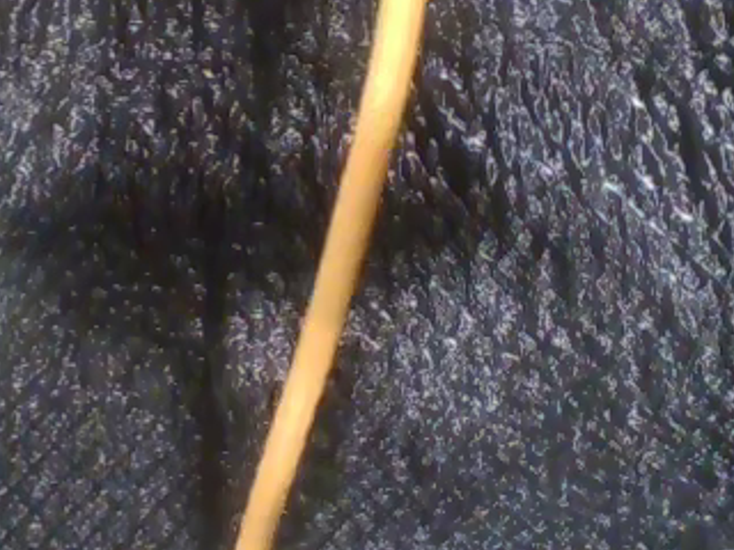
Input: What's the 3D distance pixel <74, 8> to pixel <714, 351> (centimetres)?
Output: roughly 23.2 centimetres
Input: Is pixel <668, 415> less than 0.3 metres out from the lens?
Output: no
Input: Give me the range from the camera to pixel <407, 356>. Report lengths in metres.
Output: roughly 0.442 metres
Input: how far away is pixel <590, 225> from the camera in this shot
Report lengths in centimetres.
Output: roughly 45.5 centimetres
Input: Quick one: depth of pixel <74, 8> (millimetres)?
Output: roughly 443 millimetres
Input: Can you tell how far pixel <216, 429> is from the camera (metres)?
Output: roughly 0.430 metres
